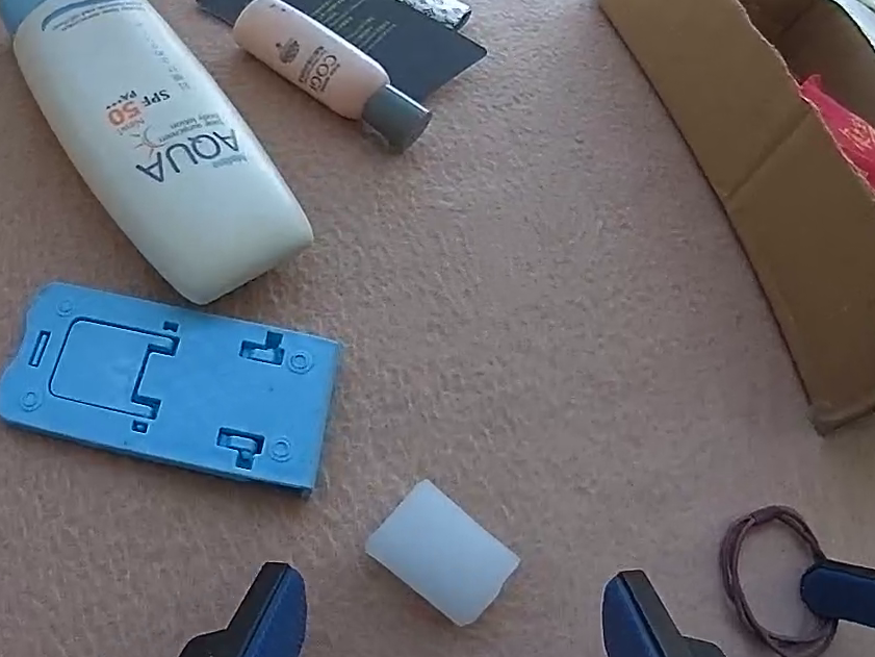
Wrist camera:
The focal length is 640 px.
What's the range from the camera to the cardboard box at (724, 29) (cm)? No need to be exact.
21
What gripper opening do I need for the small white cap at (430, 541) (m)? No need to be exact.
0.02
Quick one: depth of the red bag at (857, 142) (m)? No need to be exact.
0.22
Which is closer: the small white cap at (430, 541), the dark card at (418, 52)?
small white cap
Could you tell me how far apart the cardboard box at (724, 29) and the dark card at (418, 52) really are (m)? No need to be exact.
0.12
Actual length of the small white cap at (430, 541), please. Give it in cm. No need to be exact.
3
